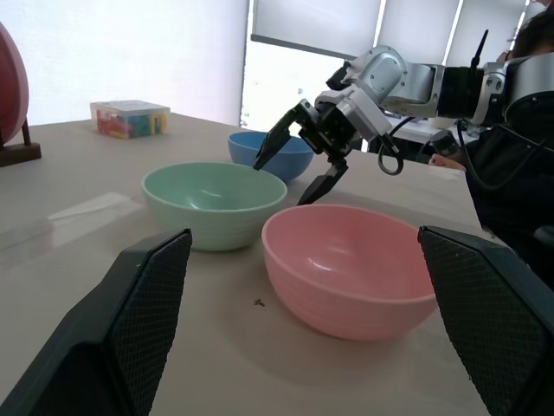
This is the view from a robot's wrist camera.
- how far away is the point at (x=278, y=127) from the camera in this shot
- 37.3 centimeters
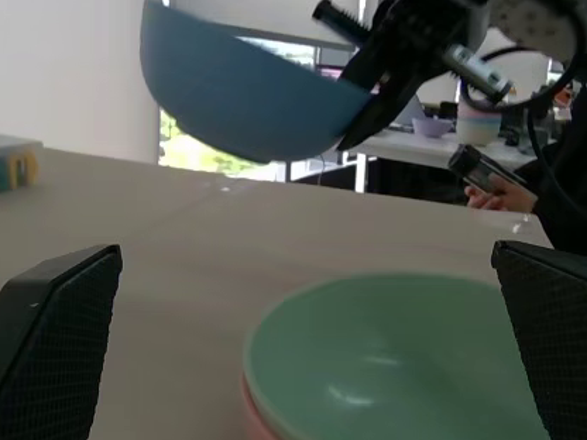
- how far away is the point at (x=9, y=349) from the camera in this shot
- 6.2 centimeters
